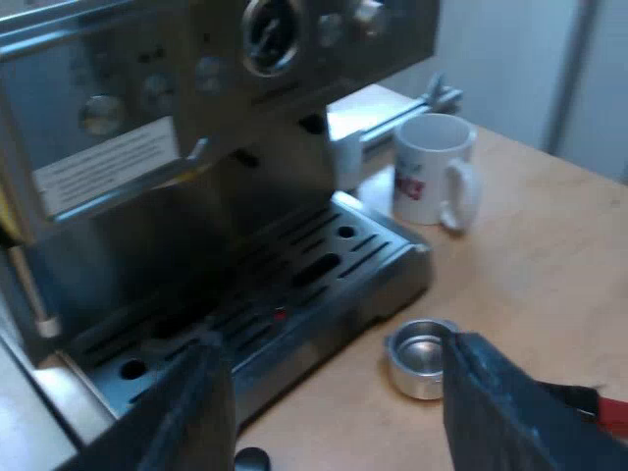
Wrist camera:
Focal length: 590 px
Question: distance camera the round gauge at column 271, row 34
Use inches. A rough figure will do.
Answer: 13 inches

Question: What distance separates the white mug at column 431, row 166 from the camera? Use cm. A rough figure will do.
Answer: 60 centimetres

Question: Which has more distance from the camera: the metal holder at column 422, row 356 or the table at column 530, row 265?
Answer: The table

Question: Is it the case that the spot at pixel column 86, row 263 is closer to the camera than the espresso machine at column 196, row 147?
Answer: No

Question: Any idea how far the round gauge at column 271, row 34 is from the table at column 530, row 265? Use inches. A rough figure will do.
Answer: 15 inches

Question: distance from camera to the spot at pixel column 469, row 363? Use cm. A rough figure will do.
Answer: 10 centimetres

